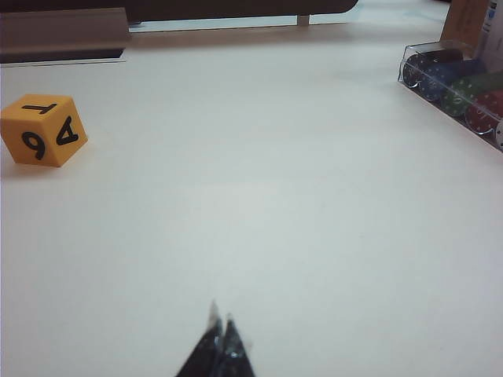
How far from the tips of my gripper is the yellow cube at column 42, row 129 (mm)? Roughly 303 mm
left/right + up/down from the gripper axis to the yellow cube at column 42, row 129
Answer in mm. 187 mm left, 42 mm down
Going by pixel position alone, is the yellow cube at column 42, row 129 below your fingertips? No
